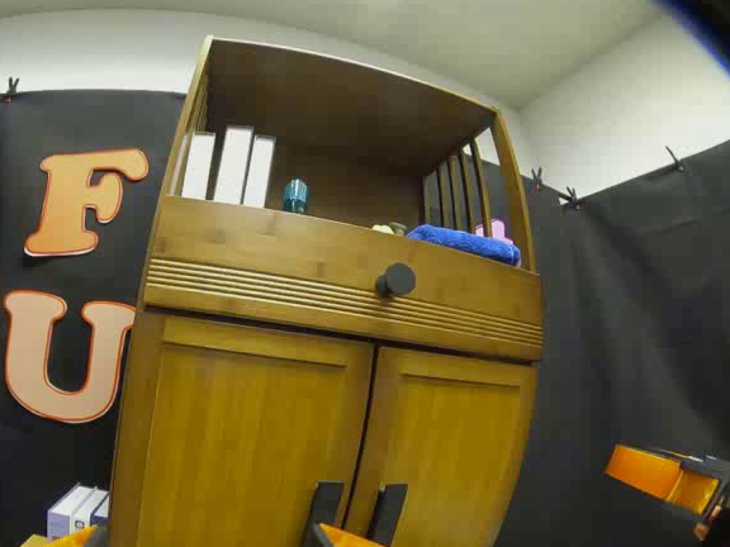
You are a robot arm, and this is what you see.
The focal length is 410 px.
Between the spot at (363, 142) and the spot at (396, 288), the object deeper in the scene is the spot at (363, 142).
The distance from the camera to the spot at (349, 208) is 94.7 cm.
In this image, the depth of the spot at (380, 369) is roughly 47.3 cm.
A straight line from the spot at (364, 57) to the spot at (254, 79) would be 118.7 cm long.
